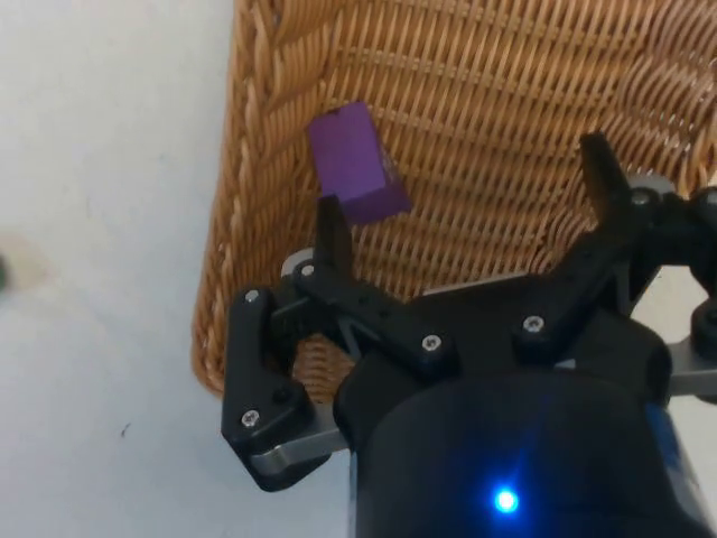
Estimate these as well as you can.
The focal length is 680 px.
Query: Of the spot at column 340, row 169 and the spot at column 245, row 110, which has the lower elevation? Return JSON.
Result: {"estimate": "spot at column 340, row 169"}
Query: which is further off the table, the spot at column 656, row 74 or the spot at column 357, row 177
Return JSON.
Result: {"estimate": "spot at column 357, row 177"}
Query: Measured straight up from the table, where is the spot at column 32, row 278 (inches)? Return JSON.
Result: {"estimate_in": 0.0}
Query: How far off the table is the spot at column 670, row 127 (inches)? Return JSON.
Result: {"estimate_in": 1.5}
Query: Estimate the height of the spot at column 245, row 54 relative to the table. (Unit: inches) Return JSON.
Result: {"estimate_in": 2.4}
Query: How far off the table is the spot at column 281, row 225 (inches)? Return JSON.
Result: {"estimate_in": 0.8}
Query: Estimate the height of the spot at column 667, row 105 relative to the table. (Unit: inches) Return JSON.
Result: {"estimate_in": 1.3}
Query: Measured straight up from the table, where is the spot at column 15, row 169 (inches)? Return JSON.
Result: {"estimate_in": 0.0}
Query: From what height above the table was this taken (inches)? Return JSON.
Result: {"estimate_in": 12.3}
